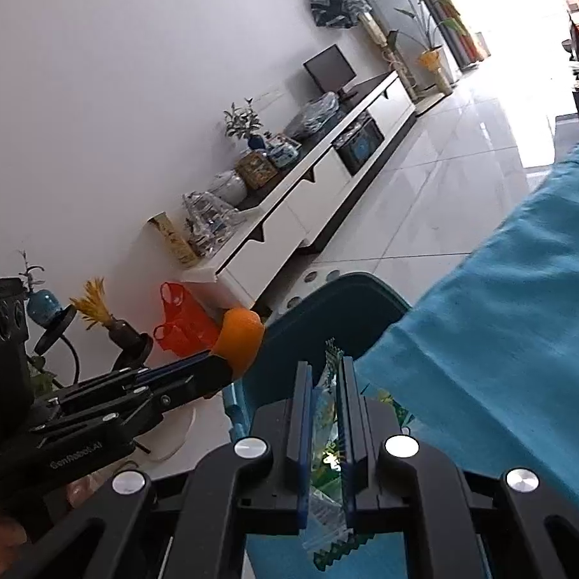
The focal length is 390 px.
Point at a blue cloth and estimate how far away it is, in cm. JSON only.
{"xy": [577, 349], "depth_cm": 15.7}
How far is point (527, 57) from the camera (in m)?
2.42
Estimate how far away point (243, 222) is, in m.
1.66
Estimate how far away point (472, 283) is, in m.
0.23
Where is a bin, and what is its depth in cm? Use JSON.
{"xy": [350, 312], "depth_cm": 42.1}
